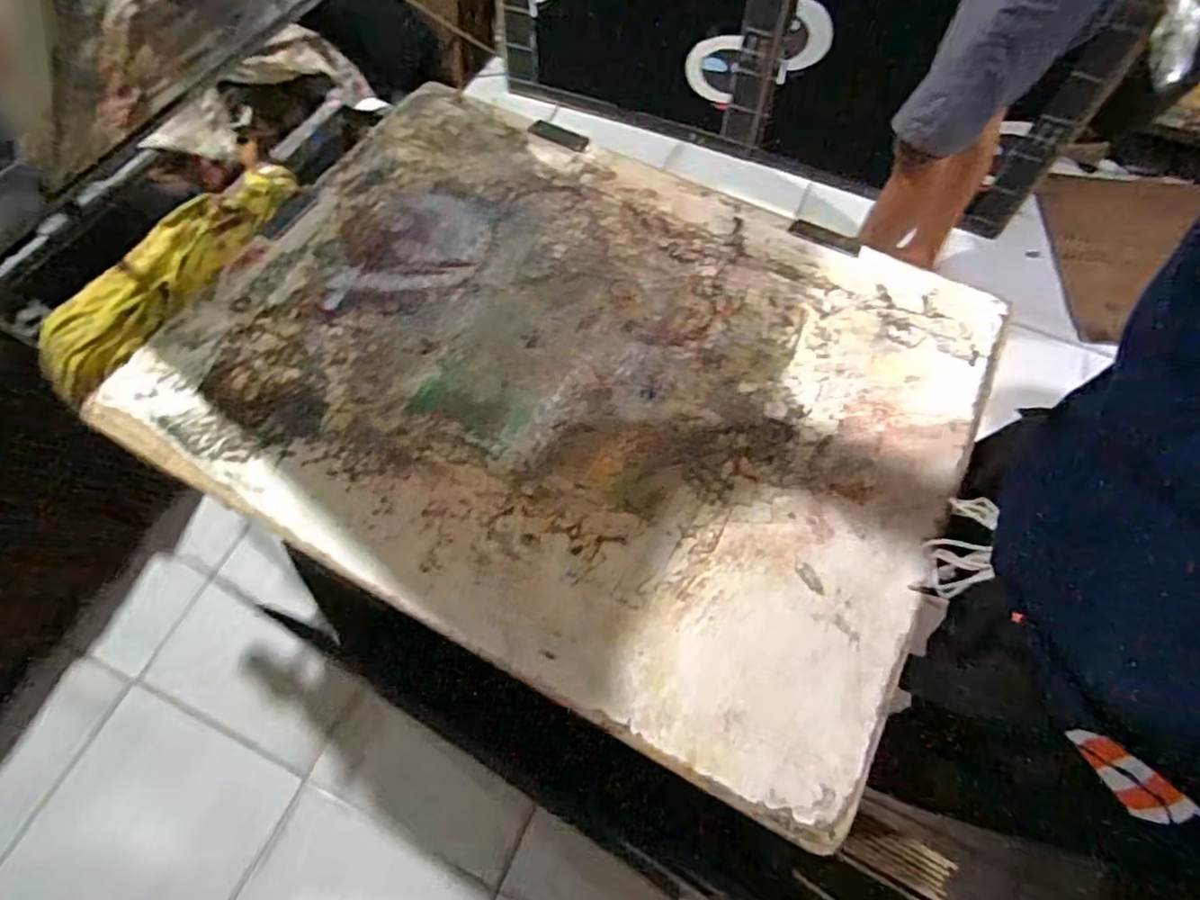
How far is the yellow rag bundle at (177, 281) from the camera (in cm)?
72.7
